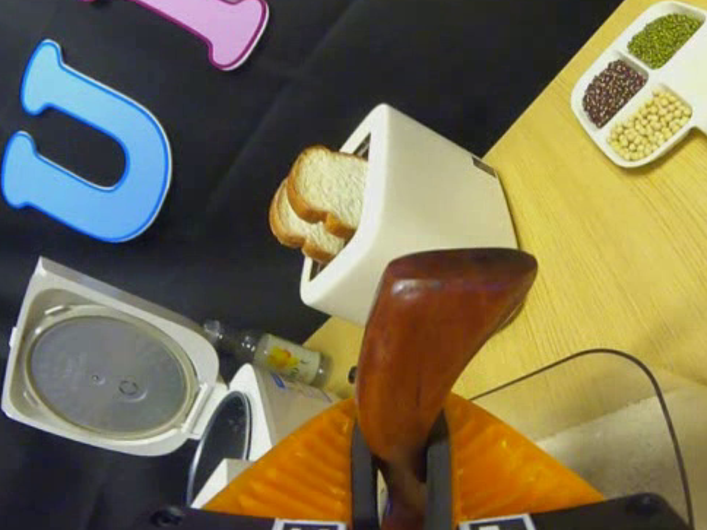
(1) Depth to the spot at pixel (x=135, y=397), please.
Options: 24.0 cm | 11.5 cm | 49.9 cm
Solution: 49.9 cm
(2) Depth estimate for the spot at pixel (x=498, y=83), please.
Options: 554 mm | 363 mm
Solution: 554 mm
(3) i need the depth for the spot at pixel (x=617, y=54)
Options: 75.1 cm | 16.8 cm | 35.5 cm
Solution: 35.5 cm
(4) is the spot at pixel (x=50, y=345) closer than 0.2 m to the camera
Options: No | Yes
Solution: No
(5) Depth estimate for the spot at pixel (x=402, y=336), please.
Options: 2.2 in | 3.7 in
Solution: 3.7 in
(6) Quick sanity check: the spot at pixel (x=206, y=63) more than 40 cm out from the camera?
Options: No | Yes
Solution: Yes
